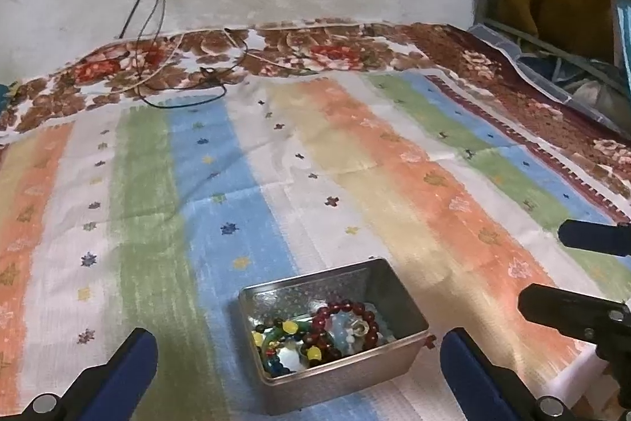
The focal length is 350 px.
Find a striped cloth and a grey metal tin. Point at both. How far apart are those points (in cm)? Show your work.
Striped cloth: pixel (178, 213), depth ≈ 45.4 cm
Grey metal tin: pixel (352, 376), depth ≈ 26.1 cm
Gap across the image ≈ 24.9 cm
Depth gap = 45.4 - 26.1 = 19.3 cm
Straight-line distance = sqrt(gap across the image^2 + depth gap^2) = sqrt(24.9^2 + 19.3^2) = 31.5 cm
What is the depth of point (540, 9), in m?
0.851
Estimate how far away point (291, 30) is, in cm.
94.8
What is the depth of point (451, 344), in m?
0.101
